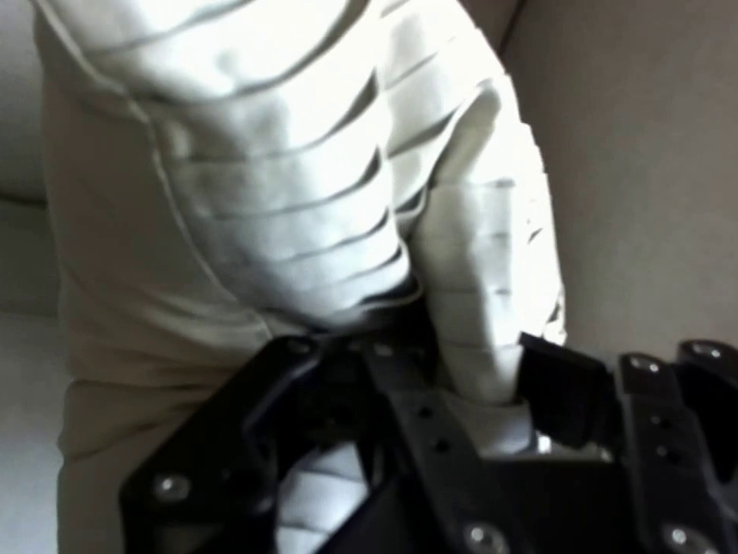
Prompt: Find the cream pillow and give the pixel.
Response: (290, 178)

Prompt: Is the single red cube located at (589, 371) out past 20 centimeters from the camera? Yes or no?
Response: Single red cube not found

